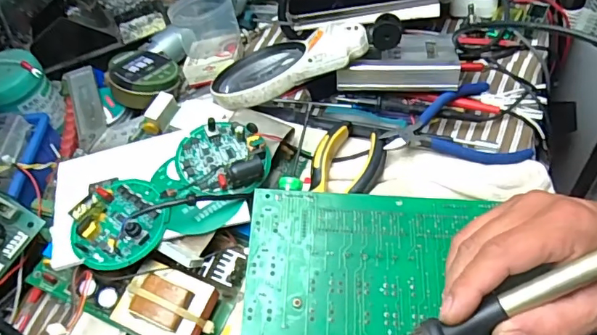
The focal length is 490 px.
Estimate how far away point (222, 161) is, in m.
0.362
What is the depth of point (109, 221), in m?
0.335
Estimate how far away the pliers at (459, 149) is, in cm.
40.5
